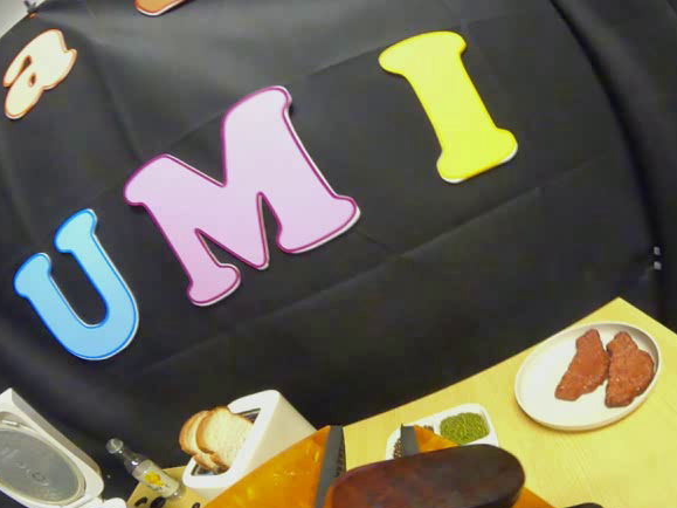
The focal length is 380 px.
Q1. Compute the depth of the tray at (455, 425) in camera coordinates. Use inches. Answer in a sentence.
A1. Looking through the camera, the tray at (455, 425) is about 17.9 in away.

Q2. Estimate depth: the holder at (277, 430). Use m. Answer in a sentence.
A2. The holder at (277, 430) is at a depth of 0.459 m.

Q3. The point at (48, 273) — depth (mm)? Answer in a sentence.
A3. The point at (48, 273) appears at a camera distance of 616 mm.

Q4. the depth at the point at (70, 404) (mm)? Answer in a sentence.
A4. The distance between the lens and the point at (70, 404) is 659 mm.

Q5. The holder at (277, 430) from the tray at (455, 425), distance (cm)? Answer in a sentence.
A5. The segment joining the holder at (277, 430) and the tray at (455, 425) has a length of 24.7 cm.

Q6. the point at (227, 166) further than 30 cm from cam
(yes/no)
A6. Yes.

